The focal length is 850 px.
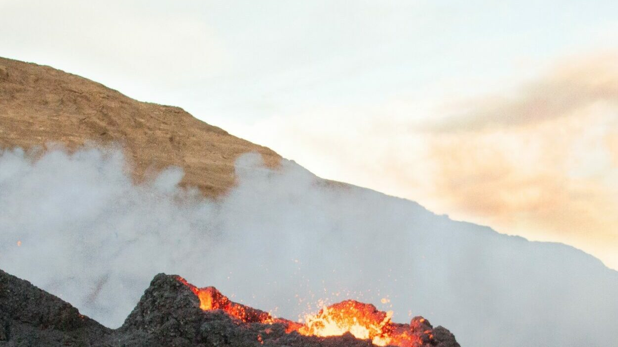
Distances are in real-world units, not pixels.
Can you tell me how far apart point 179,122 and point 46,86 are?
1188 cm

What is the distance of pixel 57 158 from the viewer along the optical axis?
63478 mm

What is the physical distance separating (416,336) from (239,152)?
167ft

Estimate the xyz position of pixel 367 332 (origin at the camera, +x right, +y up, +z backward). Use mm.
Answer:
(2009, -5456, -28808)

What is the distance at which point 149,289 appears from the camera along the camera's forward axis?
83.4ft

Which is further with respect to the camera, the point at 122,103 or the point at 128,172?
the point at 122,103

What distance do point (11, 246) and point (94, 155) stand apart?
44.5 ft

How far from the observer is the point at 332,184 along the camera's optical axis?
73164 mm

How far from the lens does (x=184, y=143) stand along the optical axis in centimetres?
7566

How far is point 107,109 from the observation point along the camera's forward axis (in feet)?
250

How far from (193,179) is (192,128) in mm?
13033

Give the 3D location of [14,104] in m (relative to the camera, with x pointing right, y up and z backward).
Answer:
(-23.74, 5.51, -70.45)

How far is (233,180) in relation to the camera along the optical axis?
2743 inches

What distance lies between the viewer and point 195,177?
68330 mm

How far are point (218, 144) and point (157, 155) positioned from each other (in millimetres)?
8415

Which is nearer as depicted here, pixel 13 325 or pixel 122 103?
pixel 13 325

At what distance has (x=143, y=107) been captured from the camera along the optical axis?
7936cm

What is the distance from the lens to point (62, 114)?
72.6 metres

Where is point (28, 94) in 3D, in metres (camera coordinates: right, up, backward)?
(-23.34, 6.51, -72.70)

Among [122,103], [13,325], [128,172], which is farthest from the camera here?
[122,103]

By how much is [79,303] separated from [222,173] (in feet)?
65.2

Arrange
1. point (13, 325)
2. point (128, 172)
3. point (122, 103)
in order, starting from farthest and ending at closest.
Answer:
point (122, 103), point (128, 172), point (13, 325)
